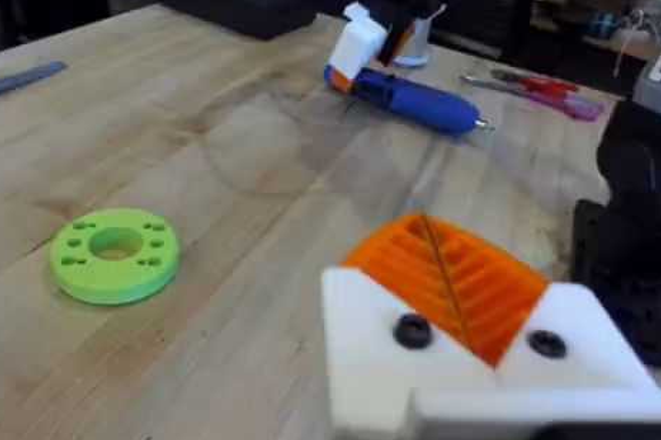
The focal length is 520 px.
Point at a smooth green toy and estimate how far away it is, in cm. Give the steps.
Position in the image: (112, 256)
Opposite edges: (49, 256), (177, 256)
Size in pixels = 177 − 49 = 128 px
Real size ≈ 8.8 cm
Distance = focal length × real size / size in pixels = 520 × 8.8 / 128 = 35.8 cm
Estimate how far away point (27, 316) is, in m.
0.343
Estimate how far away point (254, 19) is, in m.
0.809
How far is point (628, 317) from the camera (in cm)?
39.6
